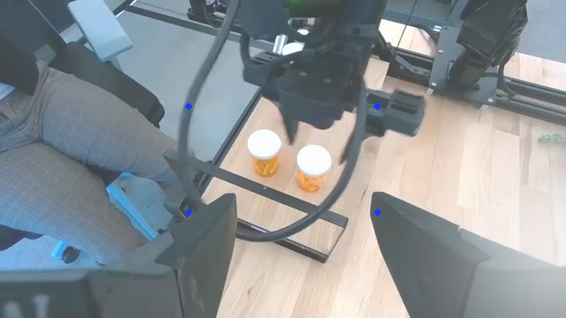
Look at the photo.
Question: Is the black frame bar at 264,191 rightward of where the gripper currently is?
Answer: No.

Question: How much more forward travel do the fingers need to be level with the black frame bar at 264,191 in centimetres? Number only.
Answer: 15.1

